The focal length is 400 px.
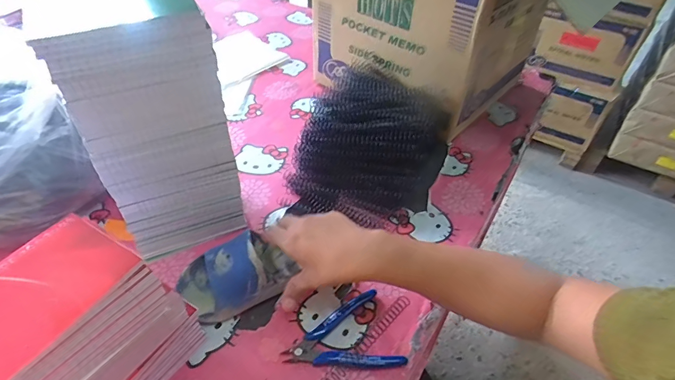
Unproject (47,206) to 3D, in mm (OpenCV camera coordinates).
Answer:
(-342, 19, 475)

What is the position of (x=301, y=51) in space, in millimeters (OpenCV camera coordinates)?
(-82, -315, 919)

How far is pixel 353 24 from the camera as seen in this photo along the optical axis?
2.174 feet

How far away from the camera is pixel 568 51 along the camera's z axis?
160.9cm

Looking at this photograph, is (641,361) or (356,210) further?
(356,210)

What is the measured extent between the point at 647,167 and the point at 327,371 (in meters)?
1.883

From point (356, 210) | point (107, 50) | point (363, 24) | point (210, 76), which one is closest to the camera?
point (107, 50)

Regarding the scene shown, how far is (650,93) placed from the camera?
4.933 ft

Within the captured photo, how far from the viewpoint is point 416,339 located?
43.4cm

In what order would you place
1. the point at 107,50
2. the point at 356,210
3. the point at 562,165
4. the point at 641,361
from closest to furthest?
the point at 641,361
the point at 107,50
the point at 356,210
the point at 562,165

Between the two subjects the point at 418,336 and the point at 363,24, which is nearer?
the point at 418,336

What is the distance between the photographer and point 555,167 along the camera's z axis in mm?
1921

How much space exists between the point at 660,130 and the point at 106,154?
1.922 m

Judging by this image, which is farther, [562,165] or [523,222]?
[562,165]

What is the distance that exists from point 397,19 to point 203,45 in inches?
13.50

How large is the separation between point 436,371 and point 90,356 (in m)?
1.165

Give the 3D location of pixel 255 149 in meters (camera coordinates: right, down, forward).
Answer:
(-0.133, -0.065, 0.654)

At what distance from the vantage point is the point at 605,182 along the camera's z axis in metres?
1.808

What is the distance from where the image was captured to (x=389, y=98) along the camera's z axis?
596 mm

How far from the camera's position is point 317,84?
78.6cm

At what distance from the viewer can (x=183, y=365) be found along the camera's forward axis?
1.351 feet

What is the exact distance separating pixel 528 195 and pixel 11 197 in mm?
1812

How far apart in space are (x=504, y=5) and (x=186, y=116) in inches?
17.68
